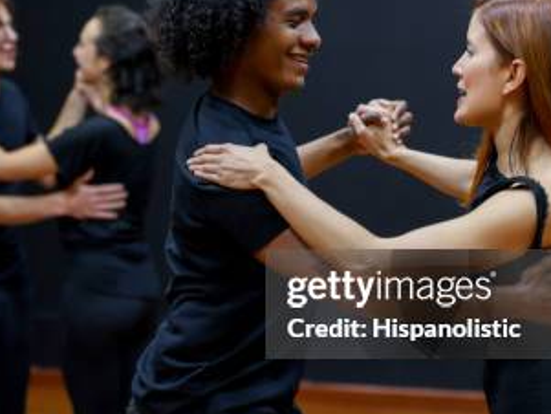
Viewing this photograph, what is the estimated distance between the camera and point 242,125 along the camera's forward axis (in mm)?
2766

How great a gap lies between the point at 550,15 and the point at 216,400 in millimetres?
839

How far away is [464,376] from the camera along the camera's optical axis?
258 inches

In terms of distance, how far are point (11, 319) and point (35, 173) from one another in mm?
440

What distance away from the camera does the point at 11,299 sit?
4.47 m

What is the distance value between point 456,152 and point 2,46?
2456 millimetres

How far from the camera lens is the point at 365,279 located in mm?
2813

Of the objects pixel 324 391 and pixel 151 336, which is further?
pixel 324 391

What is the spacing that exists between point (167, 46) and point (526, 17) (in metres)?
0.60

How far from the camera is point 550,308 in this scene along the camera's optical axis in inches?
108

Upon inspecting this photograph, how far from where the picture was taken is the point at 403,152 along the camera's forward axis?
3221mm

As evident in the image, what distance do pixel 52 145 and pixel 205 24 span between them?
1578 mm

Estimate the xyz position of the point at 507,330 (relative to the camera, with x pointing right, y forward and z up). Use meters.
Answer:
(0.38, 2.76, -0.20)

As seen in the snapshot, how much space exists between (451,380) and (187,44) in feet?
13.1

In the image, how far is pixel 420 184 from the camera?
6.58 meters

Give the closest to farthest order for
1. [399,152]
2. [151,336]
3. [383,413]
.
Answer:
[399,152]
[151,336]
[383,413]

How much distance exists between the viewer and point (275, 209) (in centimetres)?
266

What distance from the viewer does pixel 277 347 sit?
9.06ft

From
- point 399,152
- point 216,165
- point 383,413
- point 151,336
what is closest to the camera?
point 216,165

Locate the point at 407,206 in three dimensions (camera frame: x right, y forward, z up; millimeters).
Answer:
(515, 6592, 4)

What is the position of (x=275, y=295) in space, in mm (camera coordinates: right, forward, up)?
(0, 2730, -144)

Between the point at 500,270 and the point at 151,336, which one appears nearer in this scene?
the point at 500,270

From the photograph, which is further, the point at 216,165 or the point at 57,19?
the point at 57,19
